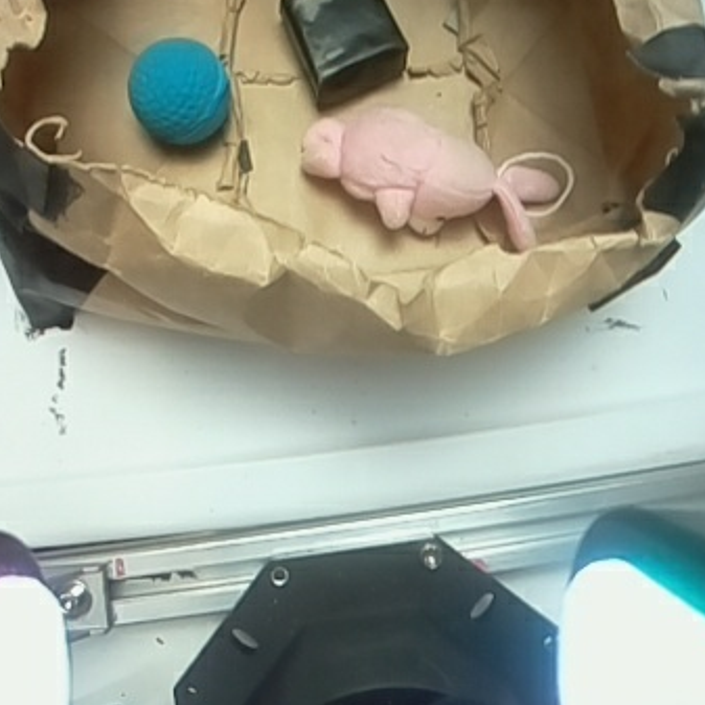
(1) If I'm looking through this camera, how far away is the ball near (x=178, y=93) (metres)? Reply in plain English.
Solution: In camera coordinates, the ball near (x=178, y=93) has a depth of 0.282 metres.
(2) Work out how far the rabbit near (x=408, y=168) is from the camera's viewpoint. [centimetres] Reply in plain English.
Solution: Seen from the camera, the rabbit near (x=408, y=168) lies at a depth of 28.7 centimetres.
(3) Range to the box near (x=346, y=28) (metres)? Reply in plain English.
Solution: The distance between the lens and the box near (x=346, y=28) is 0.292 metres.
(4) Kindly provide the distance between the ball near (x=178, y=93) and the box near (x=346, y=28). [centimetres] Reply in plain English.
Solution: Going straight from the ball near (x=178, y=93) to the box near (x=346, y=28) covers 7.7 centimetres.
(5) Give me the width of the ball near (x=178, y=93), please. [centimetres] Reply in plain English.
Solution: In reality, the ball near (x=178, y=93) is 4.2 centimetres wide.
